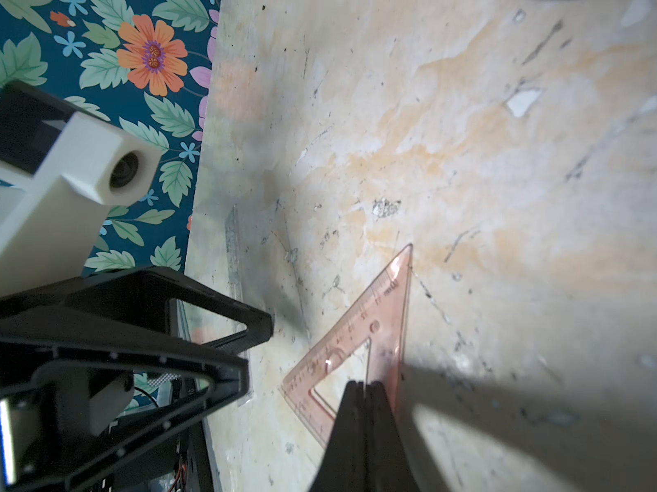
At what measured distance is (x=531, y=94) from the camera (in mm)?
60

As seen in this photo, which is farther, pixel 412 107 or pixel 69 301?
pixel 69 301

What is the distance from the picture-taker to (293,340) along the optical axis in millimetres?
148

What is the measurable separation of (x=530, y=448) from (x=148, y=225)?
61.7 cm

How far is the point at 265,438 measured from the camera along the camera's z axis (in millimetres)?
168

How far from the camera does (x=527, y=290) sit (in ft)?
0.192

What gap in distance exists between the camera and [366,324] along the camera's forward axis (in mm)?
101

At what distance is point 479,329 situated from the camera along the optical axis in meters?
0.067

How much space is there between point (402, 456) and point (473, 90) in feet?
0.296

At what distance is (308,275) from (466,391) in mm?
86

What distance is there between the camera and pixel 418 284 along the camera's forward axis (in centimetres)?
8.3

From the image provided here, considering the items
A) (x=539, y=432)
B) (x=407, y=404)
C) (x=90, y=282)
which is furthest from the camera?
(x=90, y=282)

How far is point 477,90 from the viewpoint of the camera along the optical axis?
0.233 feet

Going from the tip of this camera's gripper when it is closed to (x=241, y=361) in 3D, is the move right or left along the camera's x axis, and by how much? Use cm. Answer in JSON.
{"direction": "left", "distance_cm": 4.8}

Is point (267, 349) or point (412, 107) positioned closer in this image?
point (412, 107)

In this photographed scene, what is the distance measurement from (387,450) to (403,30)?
122 mm

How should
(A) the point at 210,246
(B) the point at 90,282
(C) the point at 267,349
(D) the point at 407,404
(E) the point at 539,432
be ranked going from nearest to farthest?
(E) the point at 539,432 < (D) the point at 407,404 < (B) the point at 90,282 < (C) the point at 267,349 < (A) the point at 210,246

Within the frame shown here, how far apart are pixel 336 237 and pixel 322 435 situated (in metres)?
0.079

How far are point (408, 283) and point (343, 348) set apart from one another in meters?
0.042

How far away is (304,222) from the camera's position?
0.481 ft

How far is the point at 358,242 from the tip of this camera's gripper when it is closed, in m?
0.052

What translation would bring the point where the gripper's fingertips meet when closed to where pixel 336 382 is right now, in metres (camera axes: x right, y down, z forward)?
(-0.009, 0.003, 0.019)

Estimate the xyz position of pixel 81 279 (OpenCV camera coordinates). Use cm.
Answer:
(-11.7, 1.5, 14.9)

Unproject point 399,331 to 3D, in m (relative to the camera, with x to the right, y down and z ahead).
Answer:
(0.024, 0.026, 0.088)

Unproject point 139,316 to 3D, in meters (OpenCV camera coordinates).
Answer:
(-0.100, 0.035, 0.163)

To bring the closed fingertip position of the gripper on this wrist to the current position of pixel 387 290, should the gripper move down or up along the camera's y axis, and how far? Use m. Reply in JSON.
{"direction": "up", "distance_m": 0.035}
